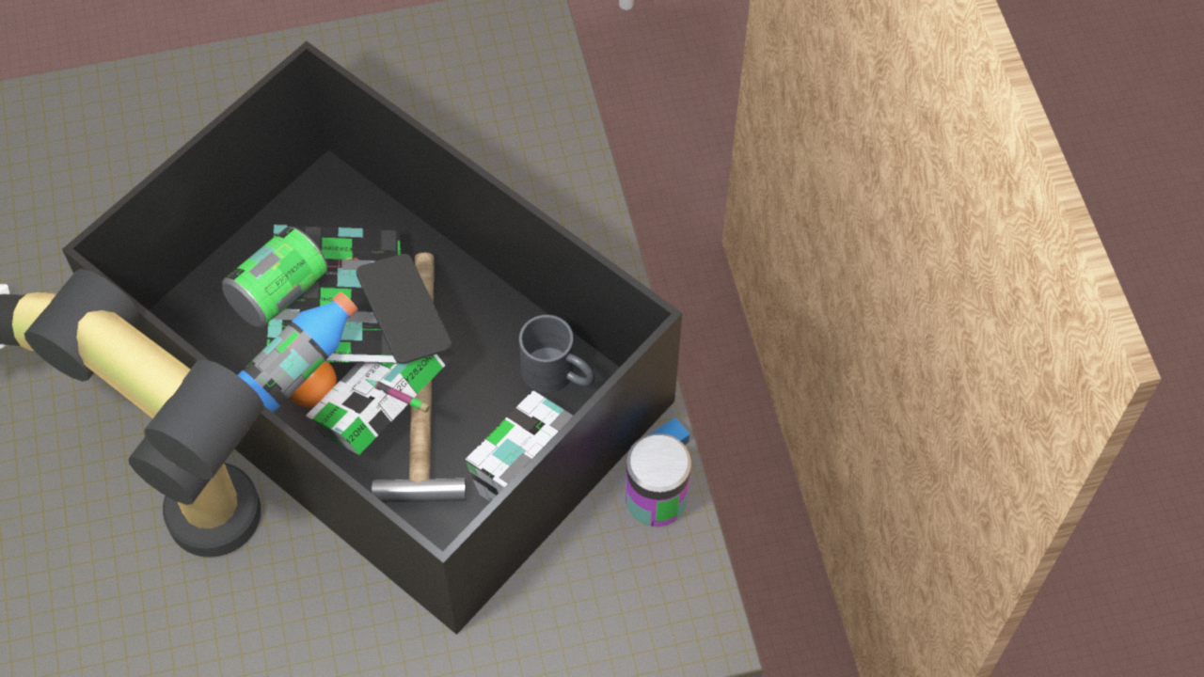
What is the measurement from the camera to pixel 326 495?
2.079 meters

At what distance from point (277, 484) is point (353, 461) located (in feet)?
0.309

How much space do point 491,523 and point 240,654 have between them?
1.192ft

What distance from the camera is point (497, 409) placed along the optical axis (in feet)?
7.424

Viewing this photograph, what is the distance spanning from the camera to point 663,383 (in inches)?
86.09

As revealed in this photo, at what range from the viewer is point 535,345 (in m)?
2.288

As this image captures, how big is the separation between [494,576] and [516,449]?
0.151 metres

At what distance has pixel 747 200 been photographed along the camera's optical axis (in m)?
3.069

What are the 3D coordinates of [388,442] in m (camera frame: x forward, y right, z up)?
(2.240, -0.261, -0.127)

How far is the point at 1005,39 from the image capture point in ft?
5.899

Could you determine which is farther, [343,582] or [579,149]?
[579,149]

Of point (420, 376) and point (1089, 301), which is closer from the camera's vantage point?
point (1089, 301)

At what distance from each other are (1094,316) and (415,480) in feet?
2.836

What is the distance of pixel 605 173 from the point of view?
2.439 meters

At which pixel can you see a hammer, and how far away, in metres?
(420, 440), 2.213 metres

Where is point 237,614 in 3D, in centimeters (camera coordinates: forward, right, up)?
(213.4, -42.5, -32.2)

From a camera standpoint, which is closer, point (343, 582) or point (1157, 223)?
point (343, 582)

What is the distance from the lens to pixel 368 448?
223.6cm
